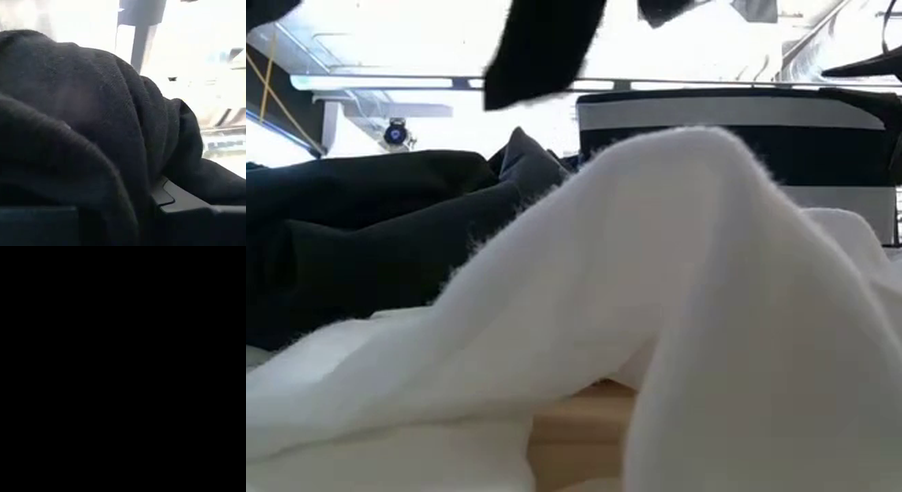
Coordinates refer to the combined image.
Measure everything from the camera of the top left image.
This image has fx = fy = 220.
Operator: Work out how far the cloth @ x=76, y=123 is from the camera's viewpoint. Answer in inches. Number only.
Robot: 3.2
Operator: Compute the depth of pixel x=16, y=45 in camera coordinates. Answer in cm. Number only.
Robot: 9.1
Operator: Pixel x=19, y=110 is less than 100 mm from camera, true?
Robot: Yes.
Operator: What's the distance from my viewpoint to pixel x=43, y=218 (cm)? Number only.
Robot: 3.3
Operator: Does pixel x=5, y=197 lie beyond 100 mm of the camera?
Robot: No.
